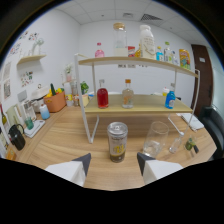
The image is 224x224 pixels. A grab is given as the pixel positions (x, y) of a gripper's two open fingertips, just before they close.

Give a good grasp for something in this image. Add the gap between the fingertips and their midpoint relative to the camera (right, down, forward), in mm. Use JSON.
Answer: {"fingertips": [[175, 136], [181, 143]], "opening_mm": 46, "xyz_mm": [258, 105, 251]}

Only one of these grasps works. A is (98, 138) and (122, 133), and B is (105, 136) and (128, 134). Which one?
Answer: B

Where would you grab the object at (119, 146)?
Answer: [[104, 135], [130, 135]]

